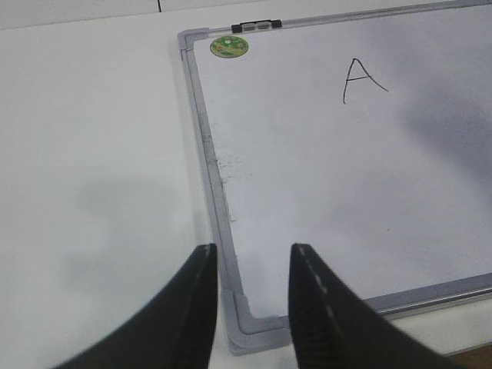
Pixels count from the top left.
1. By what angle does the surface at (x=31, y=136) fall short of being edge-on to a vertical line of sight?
90 deg
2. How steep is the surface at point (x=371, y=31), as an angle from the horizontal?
0 deg
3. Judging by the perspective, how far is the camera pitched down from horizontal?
53 deg
